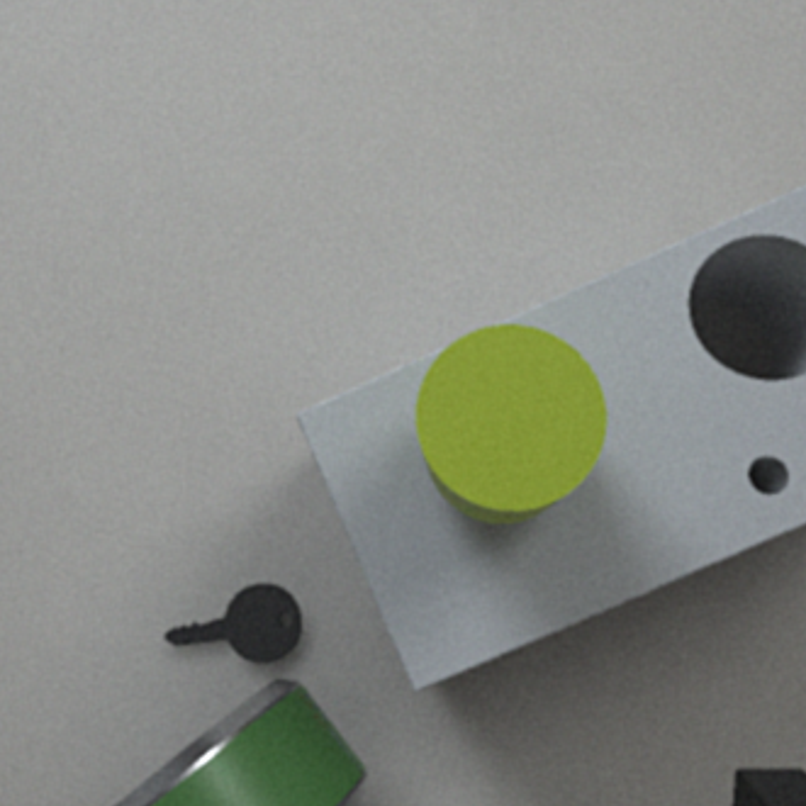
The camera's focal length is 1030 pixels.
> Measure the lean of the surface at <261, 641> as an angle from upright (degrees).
90 deg
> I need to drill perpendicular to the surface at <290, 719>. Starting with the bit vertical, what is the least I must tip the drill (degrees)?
68 deg
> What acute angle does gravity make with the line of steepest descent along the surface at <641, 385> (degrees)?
90 deg
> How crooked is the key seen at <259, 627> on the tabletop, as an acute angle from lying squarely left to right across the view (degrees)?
30 deg
